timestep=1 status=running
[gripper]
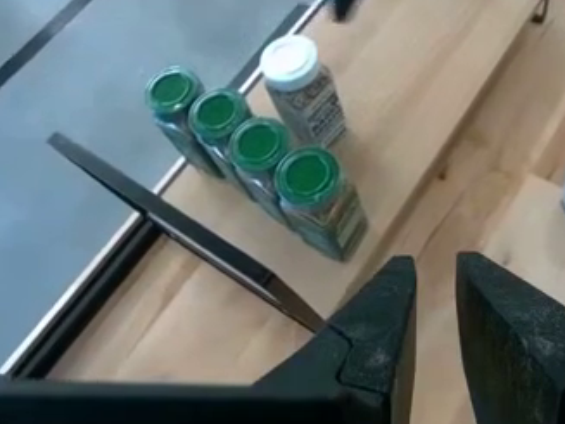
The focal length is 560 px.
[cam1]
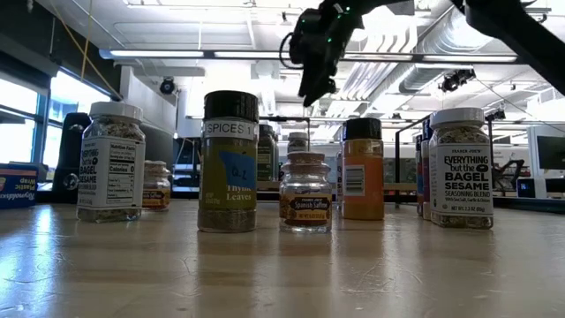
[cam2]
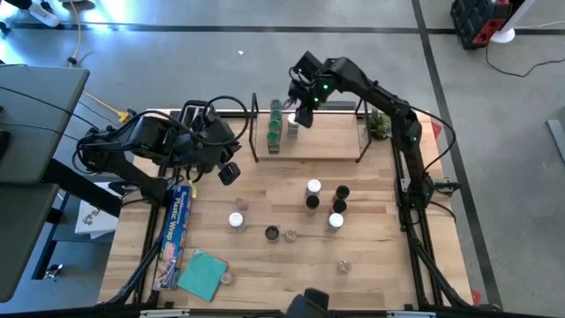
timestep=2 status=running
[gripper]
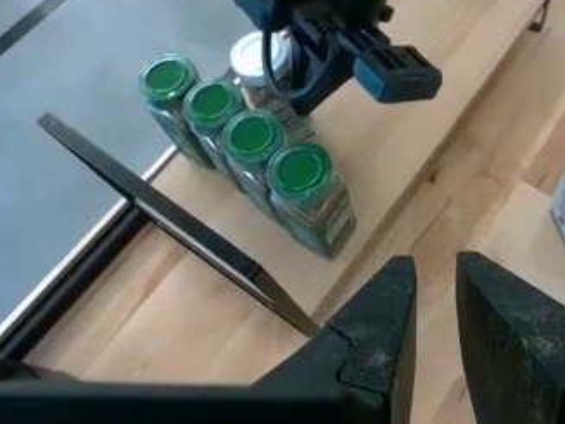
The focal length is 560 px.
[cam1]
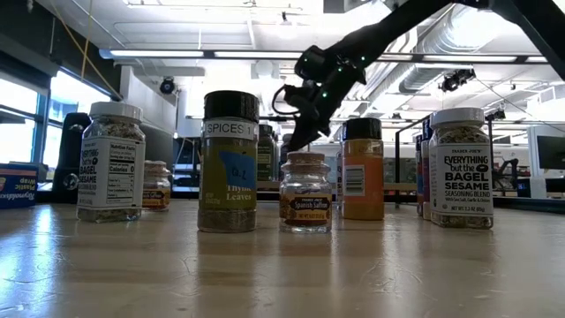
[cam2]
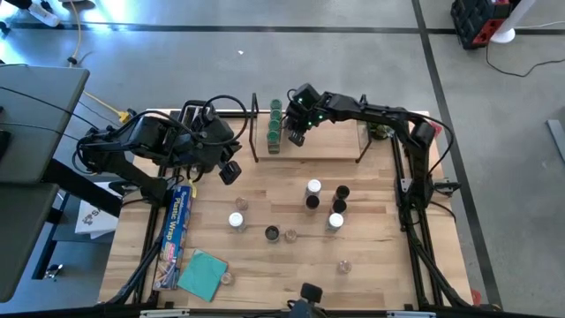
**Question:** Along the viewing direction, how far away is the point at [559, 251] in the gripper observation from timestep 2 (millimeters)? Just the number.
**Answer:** 454

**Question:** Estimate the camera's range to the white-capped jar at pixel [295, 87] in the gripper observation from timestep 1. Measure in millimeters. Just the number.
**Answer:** 412

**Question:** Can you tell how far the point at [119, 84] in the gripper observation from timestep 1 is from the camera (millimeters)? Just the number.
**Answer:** 1766

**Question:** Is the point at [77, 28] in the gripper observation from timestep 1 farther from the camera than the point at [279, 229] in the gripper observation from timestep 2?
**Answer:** yes

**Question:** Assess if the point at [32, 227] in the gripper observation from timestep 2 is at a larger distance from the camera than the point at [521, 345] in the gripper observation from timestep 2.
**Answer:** yes

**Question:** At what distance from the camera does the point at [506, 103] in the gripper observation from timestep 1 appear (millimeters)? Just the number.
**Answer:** 523

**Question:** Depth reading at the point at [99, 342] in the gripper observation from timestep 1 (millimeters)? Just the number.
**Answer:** 537

